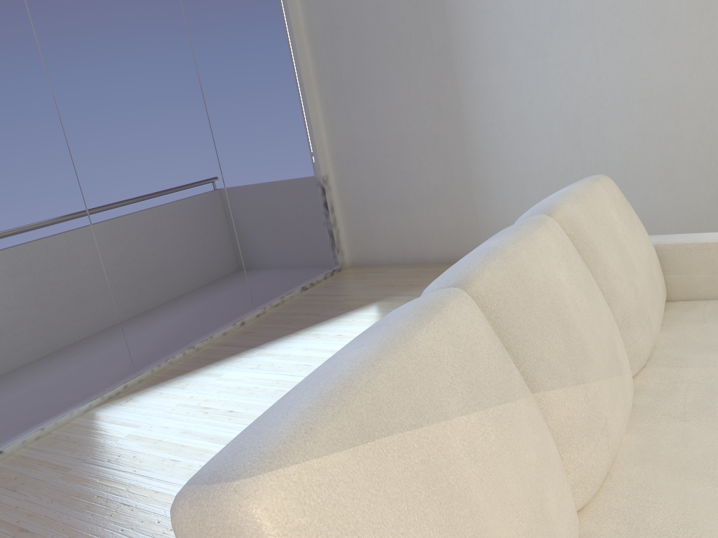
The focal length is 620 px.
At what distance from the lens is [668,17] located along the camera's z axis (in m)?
3.44

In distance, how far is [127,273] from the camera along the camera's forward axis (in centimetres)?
338

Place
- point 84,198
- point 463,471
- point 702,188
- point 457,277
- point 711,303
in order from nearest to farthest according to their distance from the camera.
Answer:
point 463,471
point 457,277
point 711,303
point 84,198
point 702,188

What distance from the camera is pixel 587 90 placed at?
12.4 ft

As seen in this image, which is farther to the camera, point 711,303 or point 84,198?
point 84,198

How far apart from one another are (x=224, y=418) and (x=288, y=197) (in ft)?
7.03

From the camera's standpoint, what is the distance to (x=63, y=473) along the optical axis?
2.53 m

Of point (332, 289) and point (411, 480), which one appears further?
point (332, 289)

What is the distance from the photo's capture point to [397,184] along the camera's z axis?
4.65m

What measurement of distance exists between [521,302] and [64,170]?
2654 millimetres

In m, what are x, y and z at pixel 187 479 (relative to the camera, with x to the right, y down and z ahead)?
(-0.64, 0.78, 2.31)

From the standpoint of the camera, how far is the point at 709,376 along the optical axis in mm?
1578

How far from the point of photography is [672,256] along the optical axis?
6.89 feet

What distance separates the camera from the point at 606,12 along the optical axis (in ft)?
11.8

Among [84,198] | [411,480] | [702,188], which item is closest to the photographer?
[411,480]

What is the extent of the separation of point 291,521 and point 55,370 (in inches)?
109

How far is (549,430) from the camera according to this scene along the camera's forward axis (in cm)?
112

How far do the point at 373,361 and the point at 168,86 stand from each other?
3.25 m

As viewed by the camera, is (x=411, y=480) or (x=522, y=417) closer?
(x=411, y=480)

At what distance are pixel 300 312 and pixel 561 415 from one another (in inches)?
120

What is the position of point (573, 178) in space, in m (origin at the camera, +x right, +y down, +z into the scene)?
(1.37, -0.58, 3.96)

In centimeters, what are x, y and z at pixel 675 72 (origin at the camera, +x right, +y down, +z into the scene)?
(178, -111, 350)

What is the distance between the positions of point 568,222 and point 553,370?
0.57 metres
